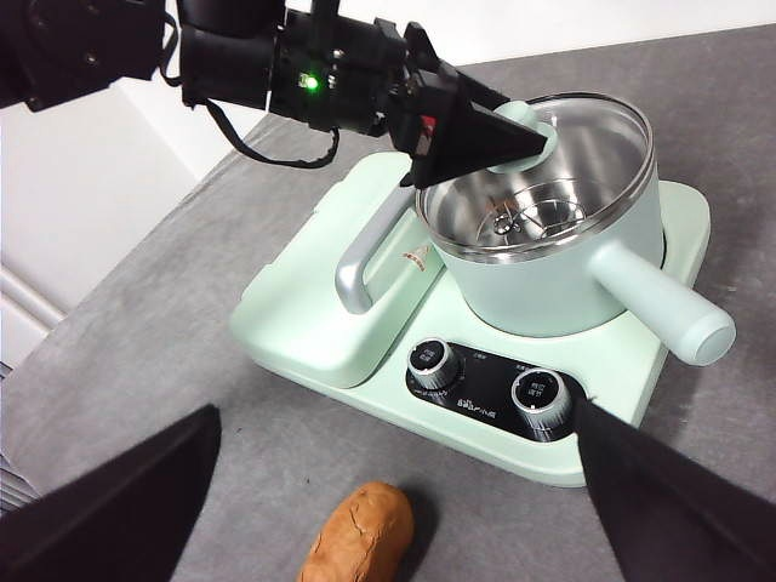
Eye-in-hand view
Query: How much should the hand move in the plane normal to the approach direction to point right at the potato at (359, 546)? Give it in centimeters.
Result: left by 2.5, then down by 20.6
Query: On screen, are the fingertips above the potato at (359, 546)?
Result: yes
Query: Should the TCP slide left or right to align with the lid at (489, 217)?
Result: right
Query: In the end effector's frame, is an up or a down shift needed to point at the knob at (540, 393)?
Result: down
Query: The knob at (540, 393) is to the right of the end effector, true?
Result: yes
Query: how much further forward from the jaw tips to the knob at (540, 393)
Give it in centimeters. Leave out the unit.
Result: 19.0
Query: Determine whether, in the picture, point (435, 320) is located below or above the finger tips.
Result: above
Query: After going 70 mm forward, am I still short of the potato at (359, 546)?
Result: yes
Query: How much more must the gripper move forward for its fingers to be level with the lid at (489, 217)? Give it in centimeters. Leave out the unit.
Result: 28.5
